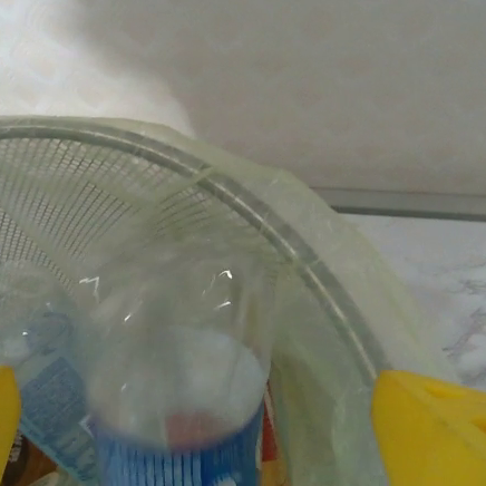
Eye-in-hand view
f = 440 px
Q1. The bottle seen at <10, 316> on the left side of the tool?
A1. yep

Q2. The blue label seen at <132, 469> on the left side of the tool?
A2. yep

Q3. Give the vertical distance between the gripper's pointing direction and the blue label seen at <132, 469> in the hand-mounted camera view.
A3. 2.0 in down

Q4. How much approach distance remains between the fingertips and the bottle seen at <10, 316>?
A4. around 3.6 in

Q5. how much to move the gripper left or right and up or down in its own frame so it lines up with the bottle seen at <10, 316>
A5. 3.3 in left / 1.9 in down

